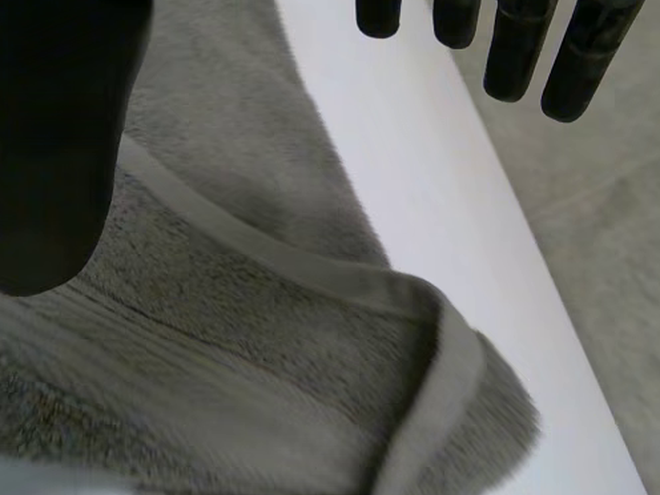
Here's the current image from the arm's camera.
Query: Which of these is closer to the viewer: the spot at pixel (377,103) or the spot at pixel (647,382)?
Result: the spot at pixel (377,103)
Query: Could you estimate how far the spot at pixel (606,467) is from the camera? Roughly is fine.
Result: 467 millimeters
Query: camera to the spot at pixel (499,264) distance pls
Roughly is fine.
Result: 493 millimeters
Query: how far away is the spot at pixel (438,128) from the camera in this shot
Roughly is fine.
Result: 540 millimeters
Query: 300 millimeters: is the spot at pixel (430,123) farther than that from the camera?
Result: yep
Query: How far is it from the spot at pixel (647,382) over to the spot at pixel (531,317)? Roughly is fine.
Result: 154 millimeters
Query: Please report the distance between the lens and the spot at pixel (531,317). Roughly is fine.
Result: 495 millimeters
